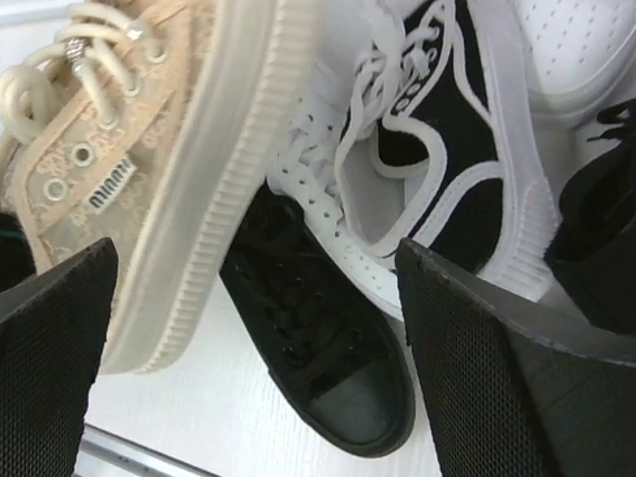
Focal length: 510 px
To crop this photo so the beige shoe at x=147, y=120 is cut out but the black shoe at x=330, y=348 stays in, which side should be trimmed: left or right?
left
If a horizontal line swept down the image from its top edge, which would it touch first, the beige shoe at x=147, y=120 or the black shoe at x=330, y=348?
the beige shoe
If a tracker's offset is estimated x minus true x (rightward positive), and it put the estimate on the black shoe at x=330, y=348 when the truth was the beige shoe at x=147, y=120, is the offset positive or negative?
positive
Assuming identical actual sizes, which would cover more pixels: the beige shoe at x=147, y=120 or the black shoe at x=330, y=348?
the beige shoe
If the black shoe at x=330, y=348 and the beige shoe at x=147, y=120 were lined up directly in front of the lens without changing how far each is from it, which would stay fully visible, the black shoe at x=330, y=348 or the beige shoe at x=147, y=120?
the beige shoe
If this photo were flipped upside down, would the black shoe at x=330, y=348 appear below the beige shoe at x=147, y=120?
no
